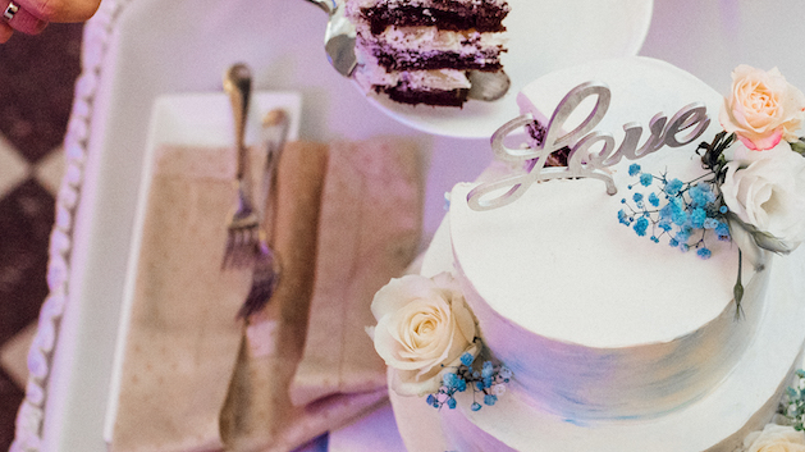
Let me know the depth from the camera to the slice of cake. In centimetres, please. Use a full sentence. The z-distance from the camera to the slice of cake is 72.3cm.
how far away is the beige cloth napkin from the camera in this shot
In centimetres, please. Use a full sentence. From the viewpoint of this photo, the beige cloth napkin is 78.0cm away.
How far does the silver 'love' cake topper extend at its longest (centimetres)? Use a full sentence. The estimate for the length of the silver 'love' cake topper is 12.2cm.
